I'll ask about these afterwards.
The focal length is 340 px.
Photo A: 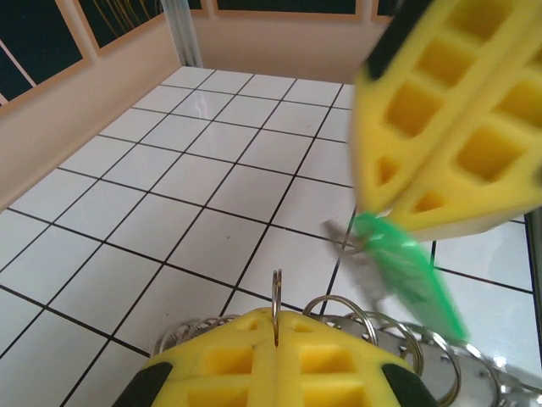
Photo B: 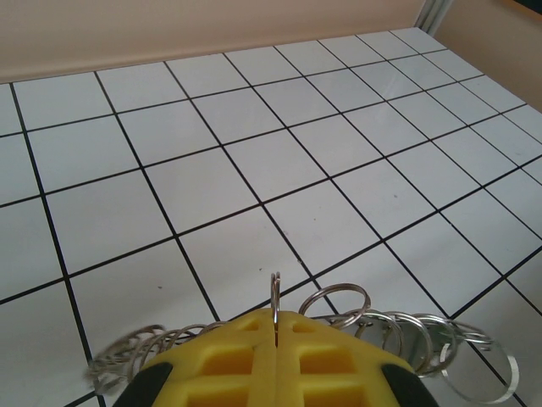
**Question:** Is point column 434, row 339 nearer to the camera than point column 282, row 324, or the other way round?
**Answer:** point column 282, row 324

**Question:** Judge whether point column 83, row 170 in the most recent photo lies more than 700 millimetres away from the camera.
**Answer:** no

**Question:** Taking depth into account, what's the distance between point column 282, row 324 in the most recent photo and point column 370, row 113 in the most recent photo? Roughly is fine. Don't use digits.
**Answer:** four hundred ninety-eight millimetres

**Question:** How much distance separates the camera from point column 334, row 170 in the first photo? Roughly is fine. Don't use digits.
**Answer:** five hundred three millimetres

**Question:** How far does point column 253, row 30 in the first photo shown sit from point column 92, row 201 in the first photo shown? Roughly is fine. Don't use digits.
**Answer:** five hundred twelve millimetres

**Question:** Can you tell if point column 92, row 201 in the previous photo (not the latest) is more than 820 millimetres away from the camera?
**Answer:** no

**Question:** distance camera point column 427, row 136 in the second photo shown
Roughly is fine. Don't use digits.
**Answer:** five hundred eight millimetres

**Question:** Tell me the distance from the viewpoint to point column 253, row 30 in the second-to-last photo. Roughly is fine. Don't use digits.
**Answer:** seven hundred forty-nine millimetres

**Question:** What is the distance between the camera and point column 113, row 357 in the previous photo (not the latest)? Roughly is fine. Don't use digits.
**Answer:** three hundred forty millimetres

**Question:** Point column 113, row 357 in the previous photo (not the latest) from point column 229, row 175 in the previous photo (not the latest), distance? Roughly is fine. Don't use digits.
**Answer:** two hundred eighty-seven millimetres

